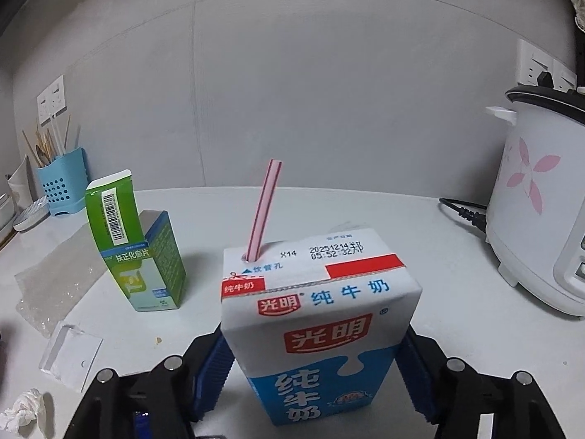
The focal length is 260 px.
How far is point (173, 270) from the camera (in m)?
0.202
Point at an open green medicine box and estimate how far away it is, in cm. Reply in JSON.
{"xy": [141, 253], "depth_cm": 15.9}
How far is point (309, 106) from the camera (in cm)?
32.6
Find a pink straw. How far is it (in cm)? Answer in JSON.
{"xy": [264, 211], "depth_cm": 9.0}
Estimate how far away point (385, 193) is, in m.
0.398
